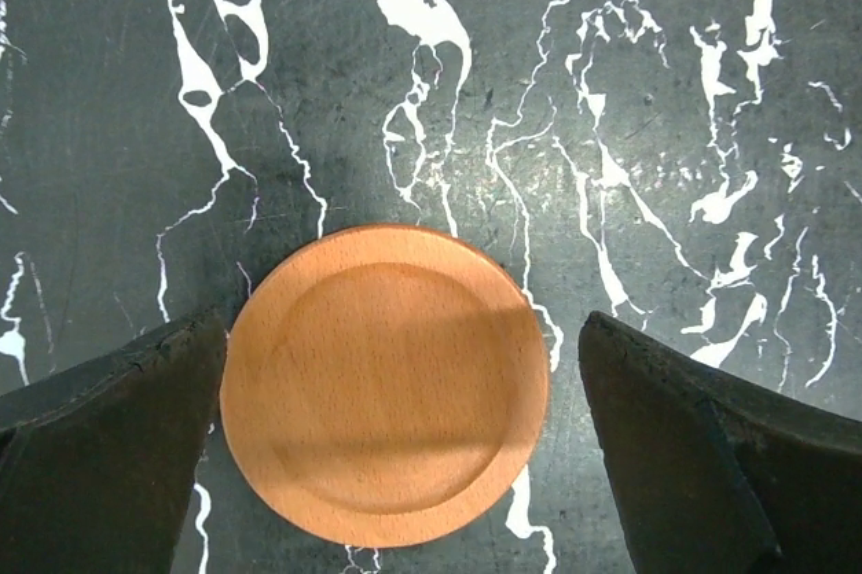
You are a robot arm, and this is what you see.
### Looking at this frame, how far are the fingertips from the plain orange-brown round wooden coaster located at (x=385, y=378) in mm? Number only.
21

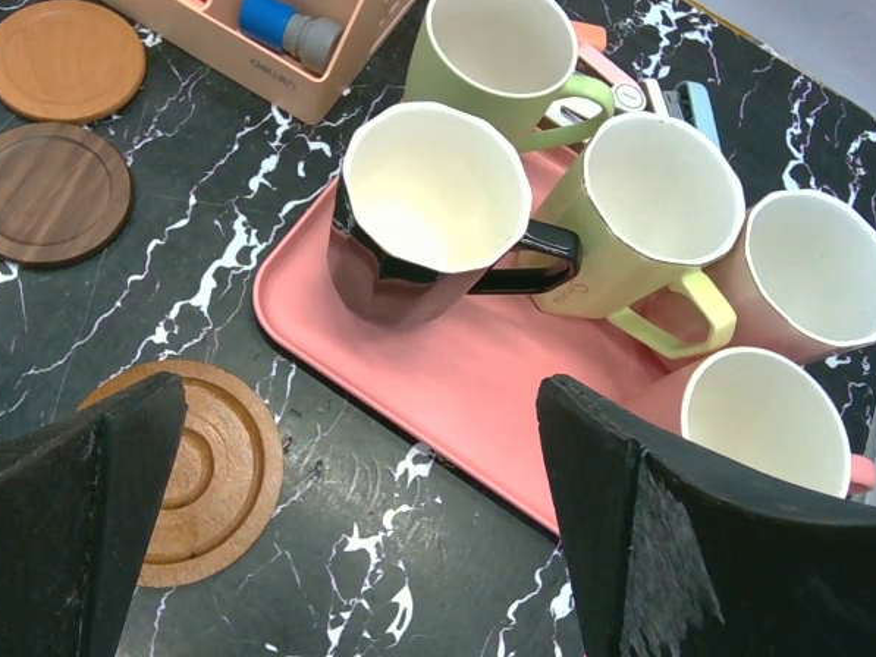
### Looking at this frame, how far are the fingertips from the plain orange-brown coaster located at (x=62, y=54) in mm? Number only.
347

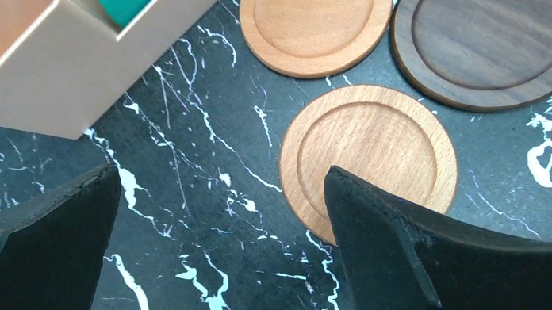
### Looking at this frame, how far are the fingertips from the peach plastic desk organiser located at (x=28, y=61) in mm? Number only.
112

